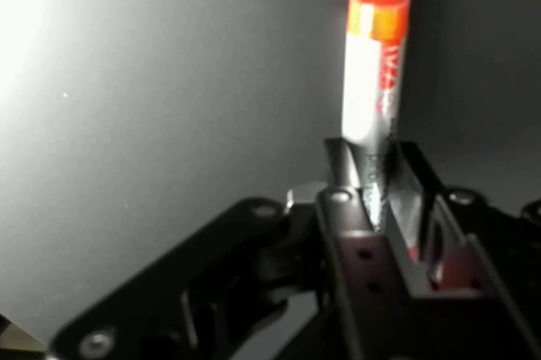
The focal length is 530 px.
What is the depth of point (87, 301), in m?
0.245
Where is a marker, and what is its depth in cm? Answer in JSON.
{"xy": [379, 2], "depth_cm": 14.4}
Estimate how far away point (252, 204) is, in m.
0.122
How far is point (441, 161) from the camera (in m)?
0.199
